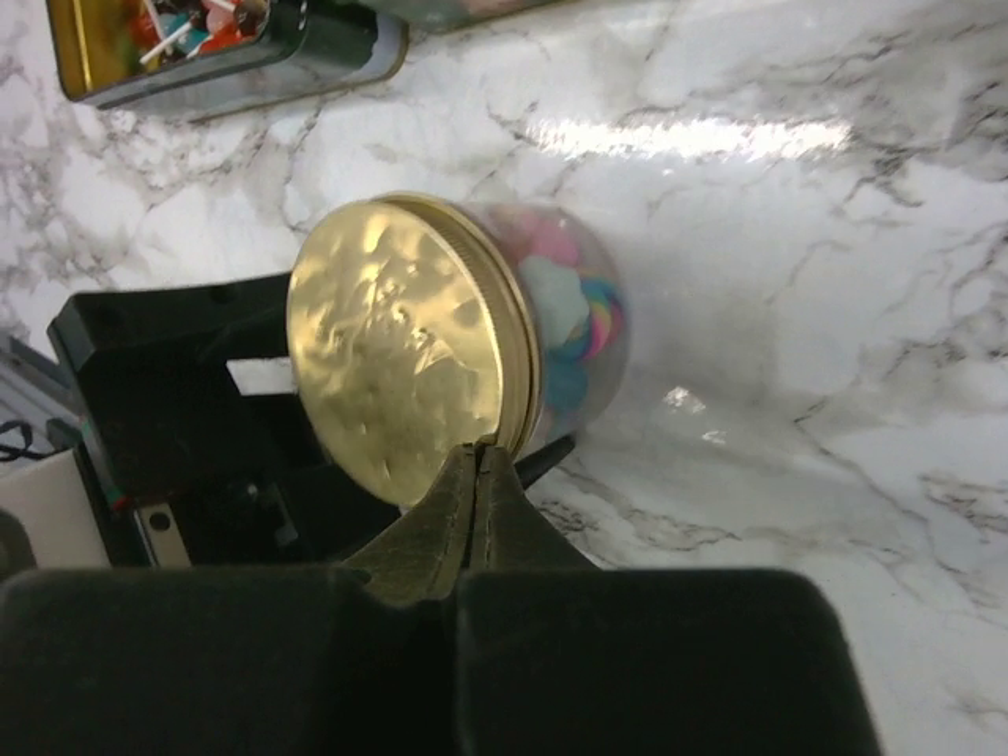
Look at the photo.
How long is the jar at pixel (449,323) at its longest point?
4.0 inches
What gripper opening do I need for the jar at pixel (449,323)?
2.7 inches
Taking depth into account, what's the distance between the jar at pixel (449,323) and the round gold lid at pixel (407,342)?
0.6 inches
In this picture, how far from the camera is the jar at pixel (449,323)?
5.7 inches
